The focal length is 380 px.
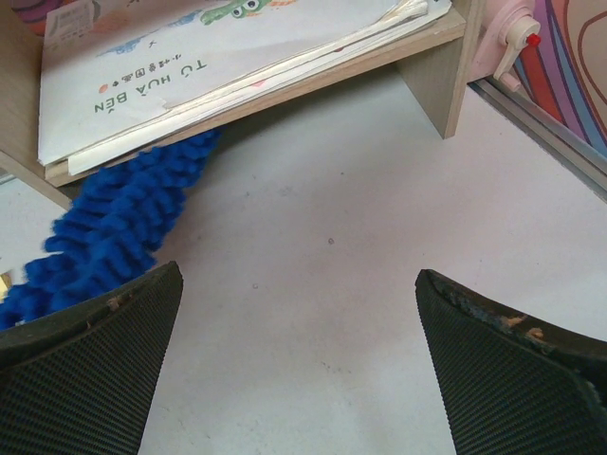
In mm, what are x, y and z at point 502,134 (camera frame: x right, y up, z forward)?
(189, 92, 352)

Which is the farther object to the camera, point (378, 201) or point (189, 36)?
point (378, 201)

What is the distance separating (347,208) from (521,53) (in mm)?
262

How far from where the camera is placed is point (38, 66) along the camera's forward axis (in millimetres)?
302

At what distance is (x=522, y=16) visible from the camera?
0.342 metres

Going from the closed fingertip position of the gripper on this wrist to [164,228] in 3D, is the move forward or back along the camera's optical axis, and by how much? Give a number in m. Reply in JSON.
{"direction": "forward", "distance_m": 0.115}

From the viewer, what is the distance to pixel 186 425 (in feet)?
0.943

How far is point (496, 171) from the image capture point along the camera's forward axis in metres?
0.336

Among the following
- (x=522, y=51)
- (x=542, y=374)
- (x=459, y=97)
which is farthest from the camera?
(x=522, y=51)

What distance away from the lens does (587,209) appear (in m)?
0.306

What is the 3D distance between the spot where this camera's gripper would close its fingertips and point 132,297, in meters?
0.063

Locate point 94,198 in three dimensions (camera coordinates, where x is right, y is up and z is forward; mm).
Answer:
(-138, 22, 247)

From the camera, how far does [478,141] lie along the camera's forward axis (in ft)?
1.159

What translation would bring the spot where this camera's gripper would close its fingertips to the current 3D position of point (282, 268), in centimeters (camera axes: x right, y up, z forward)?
(-1.6, -1.5, 18.2)

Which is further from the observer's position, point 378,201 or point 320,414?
point 378,201

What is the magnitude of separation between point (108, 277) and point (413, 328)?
21.7cm

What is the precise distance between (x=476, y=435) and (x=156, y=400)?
272 millimetres

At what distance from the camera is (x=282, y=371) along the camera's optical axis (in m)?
0.293

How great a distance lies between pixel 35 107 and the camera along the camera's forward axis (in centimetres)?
27.8

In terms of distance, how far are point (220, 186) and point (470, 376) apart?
1.058 ft

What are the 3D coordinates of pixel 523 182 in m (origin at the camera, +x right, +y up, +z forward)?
(0.193, 0.043, 0.327)

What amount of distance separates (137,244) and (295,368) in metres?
0.150

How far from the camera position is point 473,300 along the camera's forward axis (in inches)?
4.20

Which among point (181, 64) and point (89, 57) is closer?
point (181, 64)

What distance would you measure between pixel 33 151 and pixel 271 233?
0.191 meters

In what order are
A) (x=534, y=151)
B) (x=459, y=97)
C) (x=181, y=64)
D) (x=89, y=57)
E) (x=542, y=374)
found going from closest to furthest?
1. (x=542, y=374)
2. (x=181, y=64)
3. (x=89, y=57)
4. (x=459, y=97)
5. (x=534, y=151)

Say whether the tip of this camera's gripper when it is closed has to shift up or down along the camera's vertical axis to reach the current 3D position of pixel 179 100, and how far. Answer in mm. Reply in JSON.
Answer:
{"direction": "up", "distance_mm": 104}
